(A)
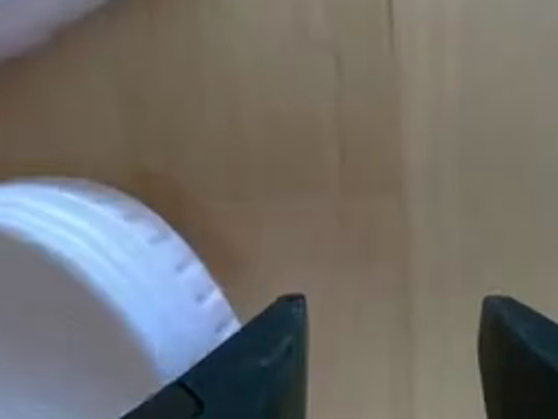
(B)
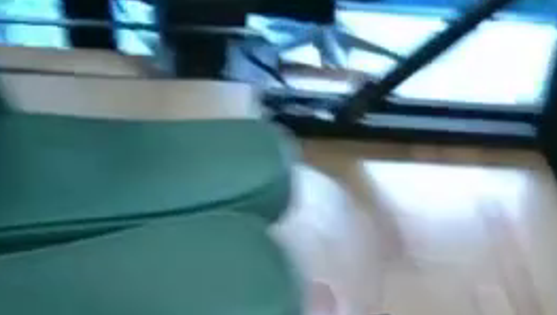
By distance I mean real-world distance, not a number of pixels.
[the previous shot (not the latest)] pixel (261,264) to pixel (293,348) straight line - 1.6 inches
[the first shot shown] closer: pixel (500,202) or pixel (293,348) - Pixel (293,348)
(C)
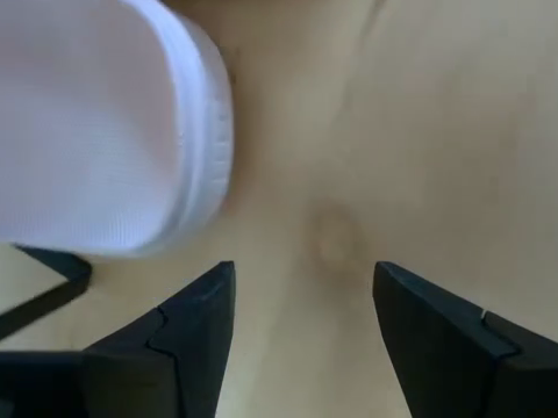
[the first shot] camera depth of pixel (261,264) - 5.0 inches
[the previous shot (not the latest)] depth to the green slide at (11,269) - 10.5 inches
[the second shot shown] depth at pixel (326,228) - 23.4 inches
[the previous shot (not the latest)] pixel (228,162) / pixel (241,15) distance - 14.5 inches
